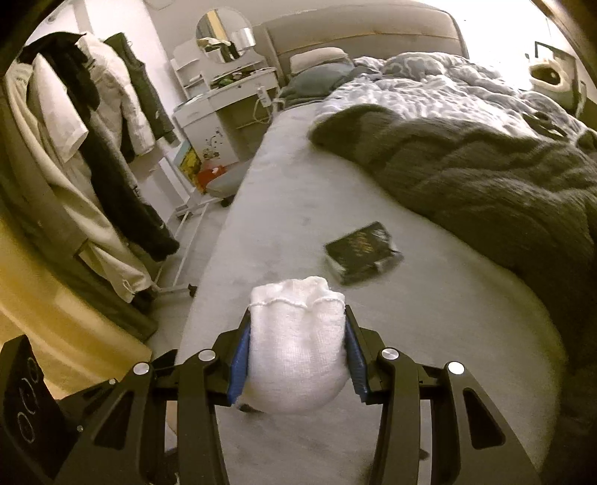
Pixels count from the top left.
pixel of the rumpled duvet: (466, 163)
pixel (150, 154) camera depth (centimetres): 92.3
the black book depth value (centimetres): 23.1
camera proximity pixel (446, 421) vs pixel (303, 331): pixel (446, 421)
pixel of the white cloth wad: (296, 350)
